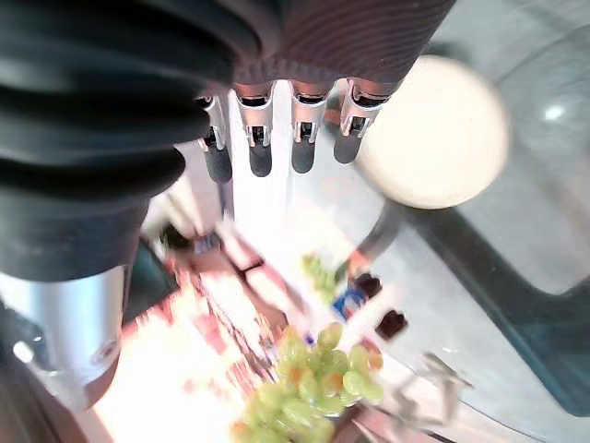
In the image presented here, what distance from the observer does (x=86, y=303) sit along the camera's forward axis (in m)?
0.079

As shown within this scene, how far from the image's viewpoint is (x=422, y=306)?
62.6 centimetres

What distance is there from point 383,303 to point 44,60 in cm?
77.4

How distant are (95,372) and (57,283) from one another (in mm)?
61

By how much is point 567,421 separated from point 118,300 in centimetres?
75.5

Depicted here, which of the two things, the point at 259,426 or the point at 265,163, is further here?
the point at 259,426

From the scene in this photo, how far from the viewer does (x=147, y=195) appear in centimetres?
6.7

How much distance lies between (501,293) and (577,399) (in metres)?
0.203

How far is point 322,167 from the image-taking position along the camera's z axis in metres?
0.595

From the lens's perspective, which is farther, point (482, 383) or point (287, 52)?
point (482, 383)

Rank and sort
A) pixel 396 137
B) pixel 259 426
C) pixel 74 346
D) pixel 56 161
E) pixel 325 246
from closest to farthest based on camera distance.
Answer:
pixel 56 161
pixel 74 346
pixel 259 426
pixel 396 137
pixel 325 246

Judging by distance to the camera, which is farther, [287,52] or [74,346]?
[74,346]

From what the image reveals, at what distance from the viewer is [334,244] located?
0.755 m

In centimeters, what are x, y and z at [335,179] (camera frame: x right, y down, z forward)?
(10.9, -11.5, 59.1)

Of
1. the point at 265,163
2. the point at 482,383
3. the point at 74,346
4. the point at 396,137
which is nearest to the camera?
the point at 74,346

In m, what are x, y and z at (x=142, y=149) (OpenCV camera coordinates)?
(-0.027, -0.017, 0.057)

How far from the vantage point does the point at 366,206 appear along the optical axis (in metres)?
0.570

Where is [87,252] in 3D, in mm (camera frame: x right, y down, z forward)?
(-42, 3, 64)

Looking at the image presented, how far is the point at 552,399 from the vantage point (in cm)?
50.2

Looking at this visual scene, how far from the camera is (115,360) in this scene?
0.372ft

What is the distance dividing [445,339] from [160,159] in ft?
2.343

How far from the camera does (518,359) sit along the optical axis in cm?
51.2
